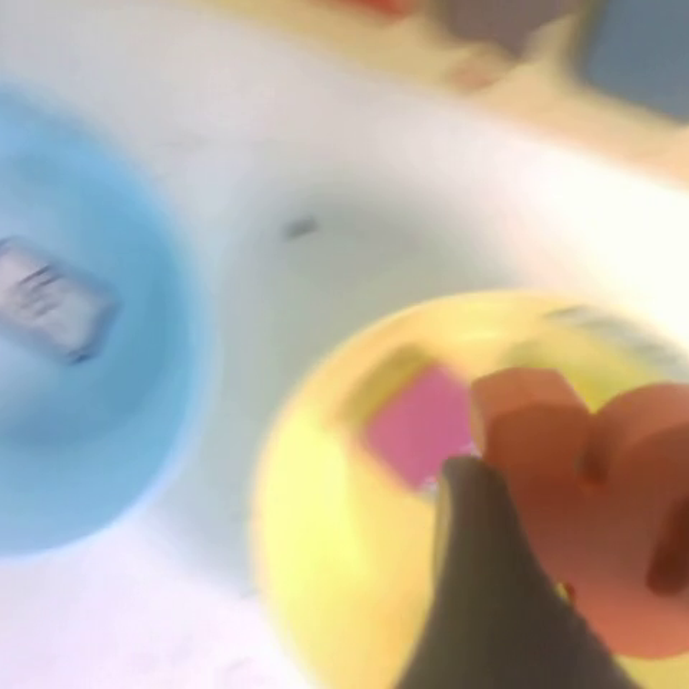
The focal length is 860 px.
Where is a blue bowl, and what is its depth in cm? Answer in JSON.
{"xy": [30, 372], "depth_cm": 25.7}
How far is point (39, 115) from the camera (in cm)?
22.1
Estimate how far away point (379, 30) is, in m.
0.229
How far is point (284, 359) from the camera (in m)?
0.252
